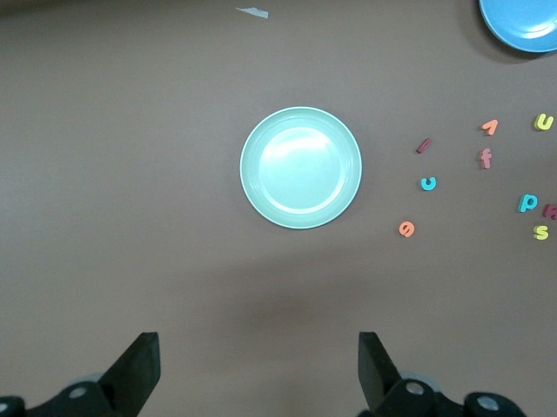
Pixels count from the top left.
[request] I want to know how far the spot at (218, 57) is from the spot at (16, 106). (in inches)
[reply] 13.8
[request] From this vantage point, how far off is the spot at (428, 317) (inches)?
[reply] 23.4
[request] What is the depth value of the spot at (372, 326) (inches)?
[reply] 23.5
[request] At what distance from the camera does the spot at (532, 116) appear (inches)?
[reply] 22.2
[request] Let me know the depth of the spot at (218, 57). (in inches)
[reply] 21.9
